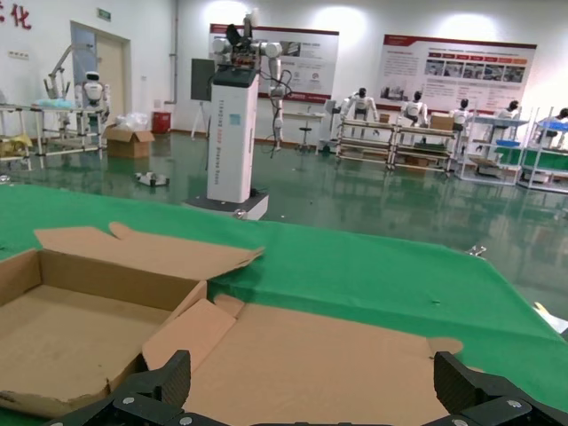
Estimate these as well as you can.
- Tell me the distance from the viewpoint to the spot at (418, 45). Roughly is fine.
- Its depth is about 6.1 meters.
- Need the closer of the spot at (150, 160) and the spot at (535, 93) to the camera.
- the spot at (150, 160)
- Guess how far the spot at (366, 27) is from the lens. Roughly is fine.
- The depth is 6.2 meters.
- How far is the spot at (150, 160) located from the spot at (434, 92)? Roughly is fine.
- The distance is about 5.0 meters.
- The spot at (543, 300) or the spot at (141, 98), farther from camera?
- The more distant is the spot at (141, 98).
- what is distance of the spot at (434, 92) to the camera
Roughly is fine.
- Its depth is about 6.3 meters.
